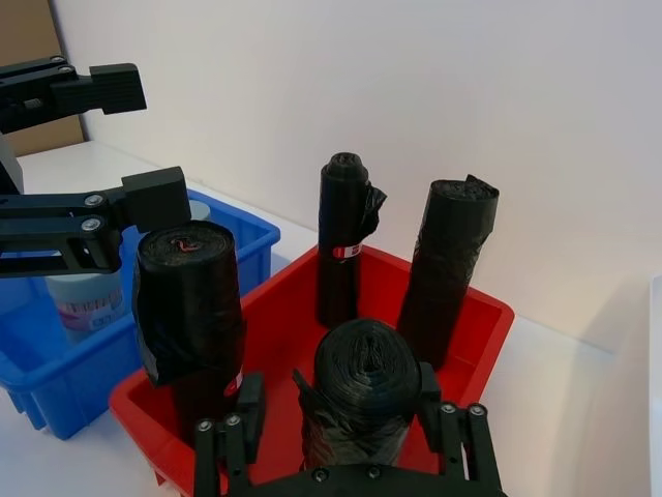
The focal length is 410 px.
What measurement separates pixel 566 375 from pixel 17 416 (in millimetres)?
435

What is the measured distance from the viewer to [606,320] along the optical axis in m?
0.373

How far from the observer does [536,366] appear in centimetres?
36.4

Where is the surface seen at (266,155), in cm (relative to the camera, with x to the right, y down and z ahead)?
(-8.0, -11.9, 52.1)

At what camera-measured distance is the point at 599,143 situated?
315 mm

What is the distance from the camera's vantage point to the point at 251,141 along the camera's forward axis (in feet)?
1.719

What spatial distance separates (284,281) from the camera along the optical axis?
0.334 metres

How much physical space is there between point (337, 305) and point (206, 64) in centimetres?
35.6

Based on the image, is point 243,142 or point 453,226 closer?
point 453,226

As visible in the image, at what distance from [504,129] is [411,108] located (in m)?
0.088

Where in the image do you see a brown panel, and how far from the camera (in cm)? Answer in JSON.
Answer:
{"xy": [23, 29], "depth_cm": 59.3}

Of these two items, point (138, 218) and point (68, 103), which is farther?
point (68, 103)

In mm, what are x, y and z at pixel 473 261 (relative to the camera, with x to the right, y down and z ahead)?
(102, 9, 288)

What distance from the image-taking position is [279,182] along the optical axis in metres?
0.527

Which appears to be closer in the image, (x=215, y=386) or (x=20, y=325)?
(x=215, y=386)

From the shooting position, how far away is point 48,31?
2.032 ft

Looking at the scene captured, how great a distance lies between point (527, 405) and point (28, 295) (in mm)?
446

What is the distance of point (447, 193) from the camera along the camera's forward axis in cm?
27.0
